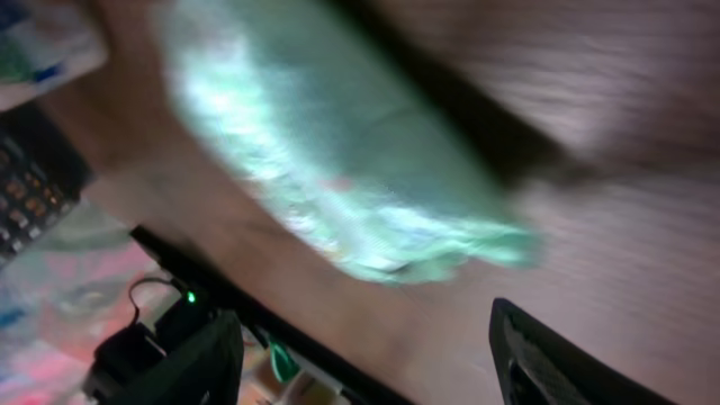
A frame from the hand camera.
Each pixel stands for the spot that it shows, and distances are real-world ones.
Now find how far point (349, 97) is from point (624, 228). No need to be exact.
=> 7 centimeters
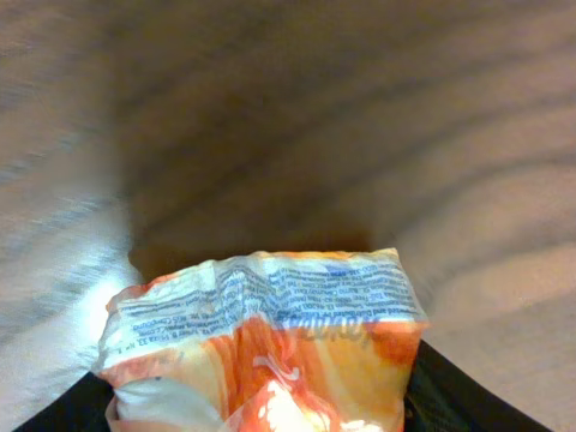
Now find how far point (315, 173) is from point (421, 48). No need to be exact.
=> 4 centimeters
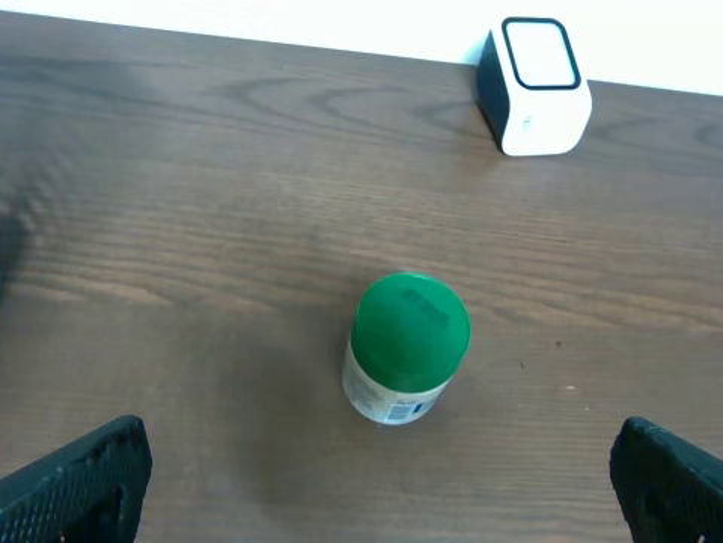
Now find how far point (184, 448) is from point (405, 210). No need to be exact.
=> 26 centimeters
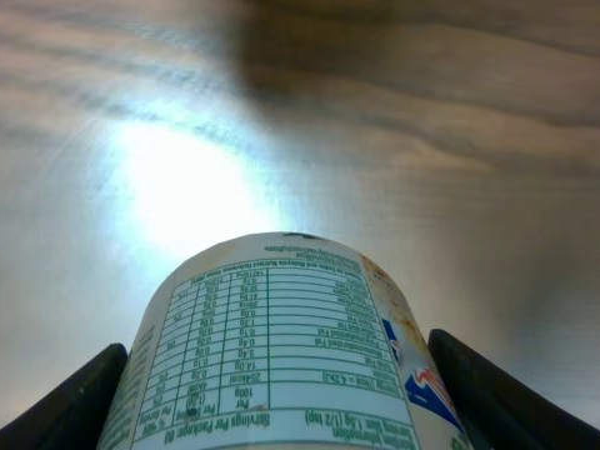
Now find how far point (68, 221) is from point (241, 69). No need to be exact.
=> 10 centimeters
